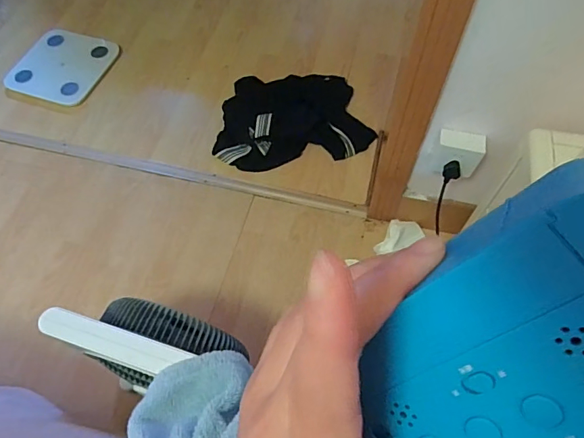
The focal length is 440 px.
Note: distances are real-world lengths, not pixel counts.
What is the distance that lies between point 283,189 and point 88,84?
718 millimetres

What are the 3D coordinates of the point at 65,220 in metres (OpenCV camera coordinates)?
(-0.600, 0.003, 1.166)

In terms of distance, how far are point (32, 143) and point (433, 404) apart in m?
1.389

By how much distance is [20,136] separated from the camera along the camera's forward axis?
4.189 ft

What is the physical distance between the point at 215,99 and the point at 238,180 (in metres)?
0.289

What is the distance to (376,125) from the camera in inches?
49.44

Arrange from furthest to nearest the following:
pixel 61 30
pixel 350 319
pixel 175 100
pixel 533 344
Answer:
pixel 61 30 > pixel 175 100 > pixel 533 344 > pixel 350 319

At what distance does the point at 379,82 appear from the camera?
132.4 centimetres

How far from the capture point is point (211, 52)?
1.409 m

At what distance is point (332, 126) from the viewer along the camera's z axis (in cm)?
123.8

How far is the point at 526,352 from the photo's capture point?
13.1 centimetres

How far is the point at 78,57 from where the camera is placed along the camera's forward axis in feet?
4.629

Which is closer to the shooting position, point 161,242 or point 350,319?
point 350,319

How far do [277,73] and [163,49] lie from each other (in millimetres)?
380

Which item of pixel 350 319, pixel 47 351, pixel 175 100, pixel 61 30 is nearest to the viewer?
pixel 350 319

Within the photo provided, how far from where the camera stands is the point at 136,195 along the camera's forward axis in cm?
119.6

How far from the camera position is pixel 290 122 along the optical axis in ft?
3.987

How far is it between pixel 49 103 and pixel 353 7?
1.020 metres

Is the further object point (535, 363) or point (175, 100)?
point (175, 100)

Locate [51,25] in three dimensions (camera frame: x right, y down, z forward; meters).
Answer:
(-0.811, -0.654, 1.488)

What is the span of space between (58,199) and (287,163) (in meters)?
0.627

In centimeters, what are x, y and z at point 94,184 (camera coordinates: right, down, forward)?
(-54.0, -9.4, 120.8)

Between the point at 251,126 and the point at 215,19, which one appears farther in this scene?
the point at 215,19
